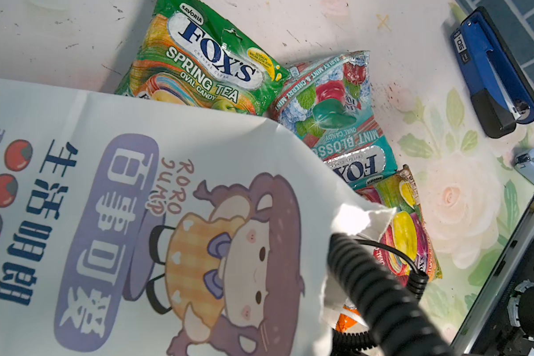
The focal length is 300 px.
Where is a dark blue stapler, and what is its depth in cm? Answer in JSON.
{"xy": [503, 98], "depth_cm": 39.7}
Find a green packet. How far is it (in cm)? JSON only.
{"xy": [199, 64], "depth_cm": 26.9}
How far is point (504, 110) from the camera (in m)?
0.40
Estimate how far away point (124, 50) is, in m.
0.29
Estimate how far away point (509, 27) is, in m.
0.45
